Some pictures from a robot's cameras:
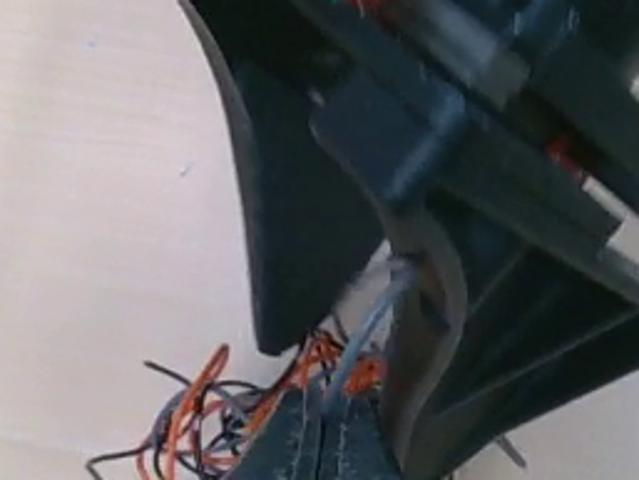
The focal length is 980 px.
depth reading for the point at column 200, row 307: 314mm
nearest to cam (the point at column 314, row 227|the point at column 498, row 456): the point at column 314, row 227
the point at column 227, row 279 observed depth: 315mm
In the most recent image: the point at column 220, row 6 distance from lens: 184mm
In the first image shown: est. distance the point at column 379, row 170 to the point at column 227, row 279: 192mm
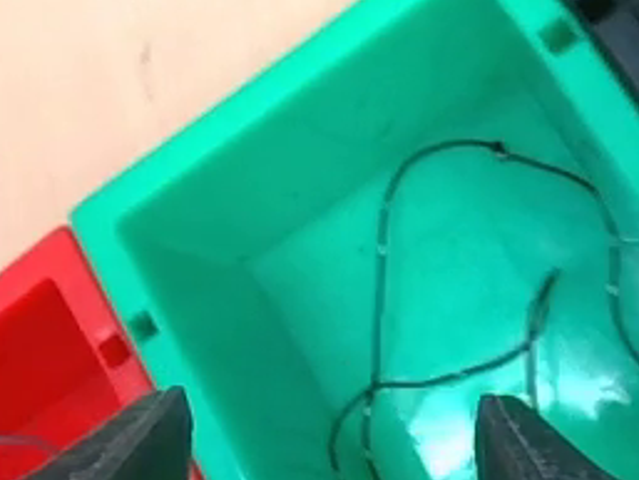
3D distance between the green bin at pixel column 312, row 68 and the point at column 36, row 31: 162mm
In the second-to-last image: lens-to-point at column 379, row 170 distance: 128mm
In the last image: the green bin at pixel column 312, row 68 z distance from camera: 223mm
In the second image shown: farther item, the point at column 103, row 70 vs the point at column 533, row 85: the point at column 103, row 70
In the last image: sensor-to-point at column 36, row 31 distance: 348mm
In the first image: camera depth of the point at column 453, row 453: 211mm
